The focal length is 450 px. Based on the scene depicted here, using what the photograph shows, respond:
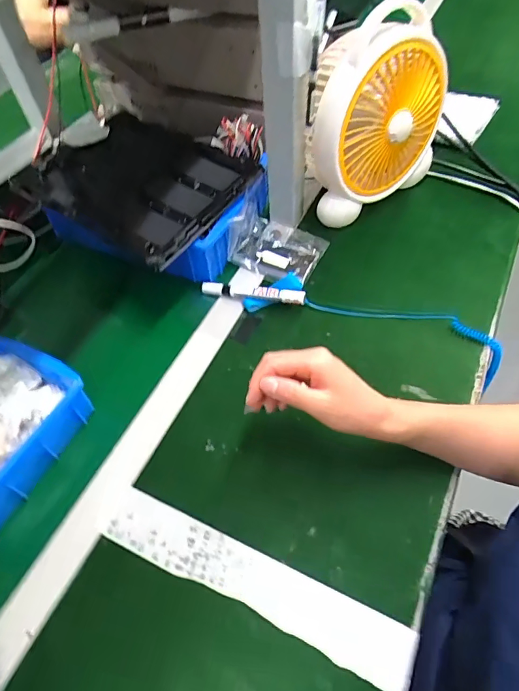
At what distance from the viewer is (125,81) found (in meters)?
0.735

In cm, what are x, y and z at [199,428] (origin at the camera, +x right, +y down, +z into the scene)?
(-6.7, 9.3, 50.5)

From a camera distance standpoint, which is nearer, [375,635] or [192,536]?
[375,635]

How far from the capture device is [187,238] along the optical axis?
54.9 centimetres

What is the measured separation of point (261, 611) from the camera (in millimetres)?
400

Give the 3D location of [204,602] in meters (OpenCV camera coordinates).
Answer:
(-0.049, 0.232, 0.407)

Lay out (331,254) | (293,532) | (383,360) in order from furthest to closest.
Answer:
(331,254) → (383,360) → (293,532)

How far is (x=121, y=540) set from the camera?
0.444 m

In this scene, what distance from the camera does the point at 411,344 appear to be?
1.821 feet

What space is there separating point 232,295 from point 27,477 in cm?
31.8

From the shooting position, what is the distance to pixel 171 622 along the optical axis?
400 millimetres

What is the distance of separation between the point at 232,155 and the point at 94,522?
0.513 m

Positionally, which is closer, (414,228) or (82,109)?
(414,228)

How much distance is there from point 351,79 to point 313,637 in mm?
590

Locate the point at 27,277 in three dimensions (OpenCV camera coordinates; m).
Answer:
(-0.373, -0.109, 0.720)

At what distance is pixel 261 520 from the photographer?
17.44 inches

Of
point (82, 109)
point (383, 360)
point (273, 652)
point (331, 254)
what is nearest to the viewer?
point (273, 652)

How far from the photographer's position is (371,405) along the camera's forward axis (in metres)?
0.400

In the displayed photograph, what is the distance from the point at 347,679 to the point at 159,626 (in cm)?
16.5

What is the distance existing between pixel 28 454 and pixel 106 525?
108mm

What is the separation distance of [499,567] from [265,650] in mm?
204

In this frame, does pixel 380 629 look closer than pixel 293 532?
Yes

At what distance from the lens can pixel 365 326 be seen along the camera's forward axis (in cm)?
56.9
